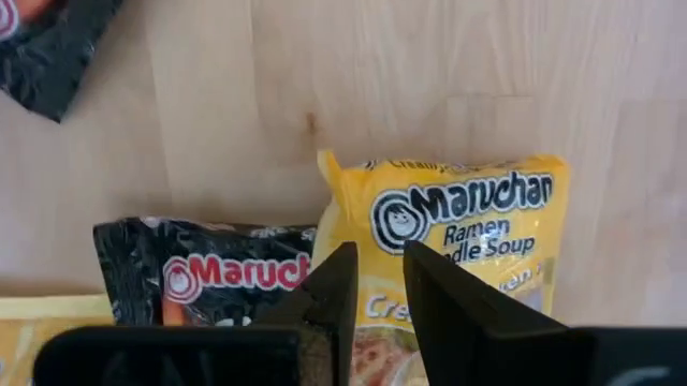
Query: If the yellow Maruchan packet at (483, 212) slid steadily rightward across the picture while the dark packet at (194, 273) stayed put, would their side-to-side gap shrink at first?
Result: no
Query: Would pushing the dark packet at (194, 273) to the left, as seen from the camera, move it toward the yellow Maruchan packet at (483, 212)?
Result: no
